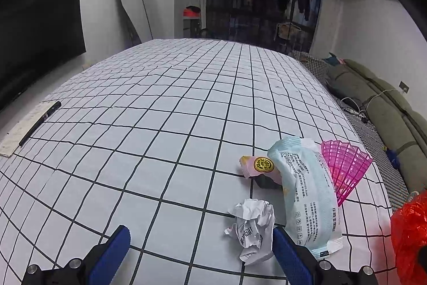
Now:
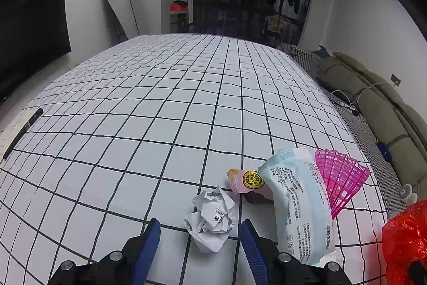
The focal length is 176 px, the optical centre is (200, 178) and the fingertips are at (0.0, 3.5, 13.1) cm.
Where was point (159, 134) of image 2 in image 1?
[175, 126]
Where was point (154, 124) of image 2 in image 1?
[171, 118]
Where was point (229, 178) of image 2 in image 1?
[241, 164]
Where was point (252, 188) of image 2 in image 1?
[262, 171]
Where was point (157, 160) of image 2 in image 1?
[174, 148]
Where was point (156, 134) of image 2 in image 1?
[173, 126]
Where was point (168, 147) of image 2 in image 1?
[184, 137]
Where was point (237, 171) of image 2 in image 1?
[248, 157]
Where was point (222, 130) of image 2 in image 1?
[235, 125]
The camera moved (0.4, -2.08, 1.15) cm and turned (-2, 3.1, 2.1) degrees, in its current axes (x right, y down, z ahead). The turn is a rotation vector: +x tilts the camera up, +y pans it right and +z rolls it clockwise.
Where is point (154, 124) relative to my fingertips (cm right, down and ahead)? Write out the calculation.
In image 1: (171, 118)
Lens distortion: too large to triangulate
Estimated depth ≈ 21.4 cm
Right of the camera ≈ -6.0 cm
Down from the camera ≈ -6.9 cm
From the fingertips = (right, down, depth) - fingertips = (-6.0, -6.9, 21.4) - (0.0, 3.5, 13.1) = (-6.0, -10.4, 8.3) cm
Between the fingers? no
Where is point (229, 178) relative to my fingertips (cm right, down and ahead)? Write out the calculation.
In image 1: (241, 164)
Lens distortion: small
Without the rotation = (241, 164) rotated by (2, -3.1, -2.1) degrees = (231, 157)
Disparity in y = 157 - 178 = -21 px
Pixels from centre = 157 - 178 = -21 px
Depth = (focal length · move down - pixels from centre · move ahead) / disparity = (176 · (-2.08) - (-21) · 1.15) / (-21) = (-366.08 - (-24.15)) / (-21) = -341.93 / (-21) = 16.3 cm
Right of the camera = (x - centre x) · depth / focal length = (229 - 200) · 16.3 / 176 = 2.7 cm
Down from the camera = (y - centre y) · depth / focal length = (178 - 178) · 16.3 / 176 = 0.0 cm
From the fingertips = (right, down, depth) - fingertips = (2.7, 0.0, 16.3) - (0.0, 3.5, 13.1) = (2.7, -3.5, 3.2) cm
Between the fingers? no
